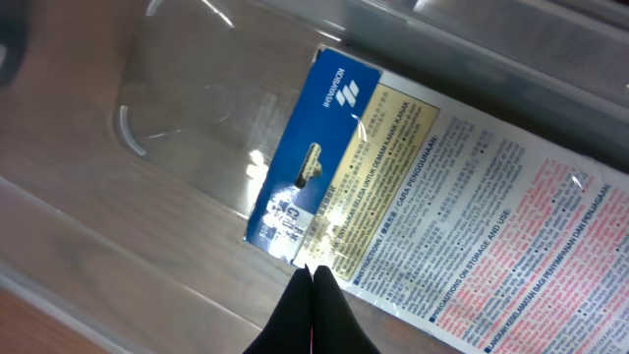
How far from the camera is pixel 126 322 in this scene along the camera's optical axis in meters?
0.227

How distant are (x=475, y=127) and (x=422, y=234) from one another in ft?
0.159

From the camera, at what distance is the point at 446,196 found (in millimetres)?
130

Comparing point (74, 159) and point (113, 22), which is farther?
point (74, 159)

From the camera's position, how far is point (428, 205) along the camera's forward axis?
0.433ft

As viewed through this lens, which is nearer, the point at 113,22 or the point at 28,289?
the point at 113,22

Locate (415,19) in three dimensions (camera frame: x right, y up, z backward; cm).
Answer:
(4.9, 7.4, -14.9)

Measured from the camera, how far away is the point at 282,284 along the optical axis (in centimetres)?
19.3

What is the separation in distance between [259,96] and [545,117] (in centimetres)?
14.0

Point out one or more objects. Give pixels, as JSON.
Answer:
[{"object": "clear floor", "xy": [188, 109]}]

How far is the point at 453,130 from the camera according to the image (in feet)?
0.410

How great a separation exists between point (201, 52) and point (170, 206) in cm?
9.4

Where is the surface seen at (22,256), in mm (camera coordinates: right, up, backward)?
(-216, -60, -235)

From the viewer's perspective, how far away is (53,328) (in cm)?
24.4

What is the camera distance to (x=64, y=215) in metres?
0.219

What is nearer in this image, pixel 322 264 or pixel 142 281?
pixel 322 264

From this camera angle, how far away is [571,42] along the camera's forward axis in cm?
13.8

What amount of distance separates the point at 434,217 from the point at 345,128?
53 millimetres
